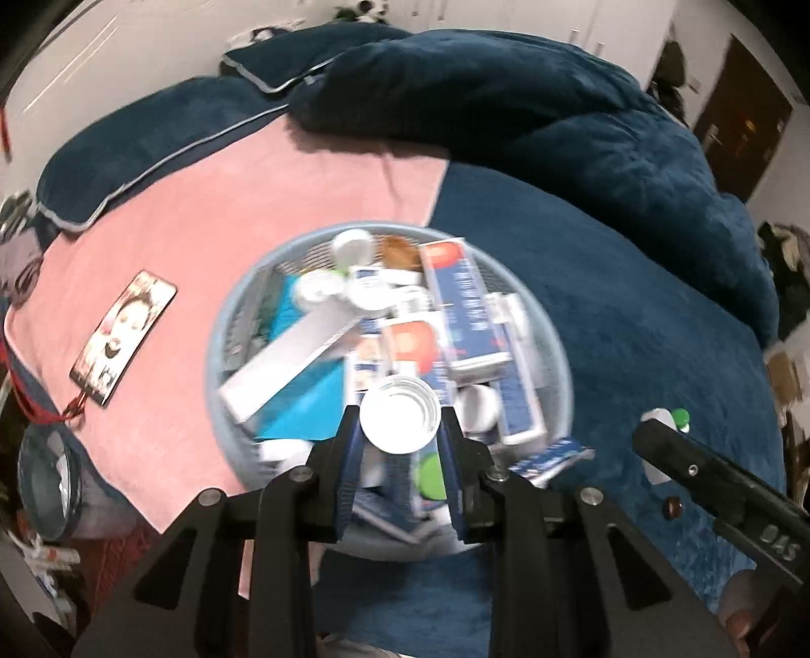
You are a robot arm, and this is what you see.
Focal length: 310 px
**Question:** How far away from the viewer does the pale grey plastic basket sit? Round it. Reply in plain English.
**Answer:** 0.24 metres or so.

**Question:** How wide is the round white plastic bottle cap at pixel (400,412) where the fingers would close on it? Round it. Reply in plain English.
**Answer:** 0.03 metres

